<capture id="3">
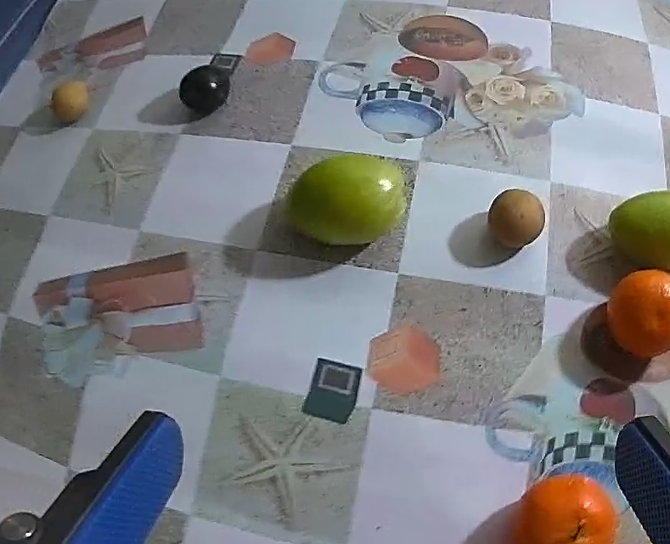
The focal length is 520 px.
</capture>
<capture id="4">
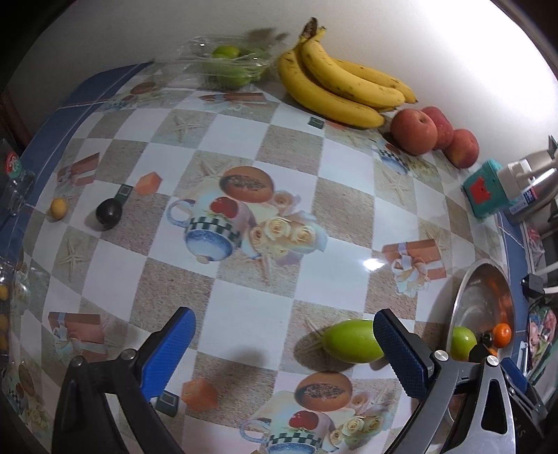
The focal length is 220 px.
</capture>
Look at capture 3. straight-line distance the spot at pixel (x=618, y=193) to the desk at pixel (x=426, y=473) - 165 mm
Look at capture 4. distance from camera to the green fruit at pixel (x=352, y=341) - 138 mm
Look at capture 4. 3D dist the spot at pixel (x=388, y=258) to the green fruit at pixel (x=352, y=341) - 98 mm
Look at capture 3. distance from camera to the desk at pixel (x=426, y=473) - 192 mm
